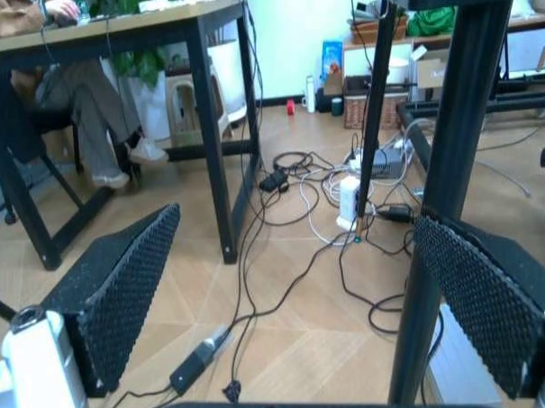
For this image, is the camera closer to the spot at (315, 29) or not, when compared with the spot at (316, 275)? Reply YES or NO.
NO.

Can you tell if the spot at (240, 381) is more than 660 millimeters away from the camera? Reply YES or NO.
YES.

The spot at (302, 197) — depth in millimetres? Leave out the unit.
1510

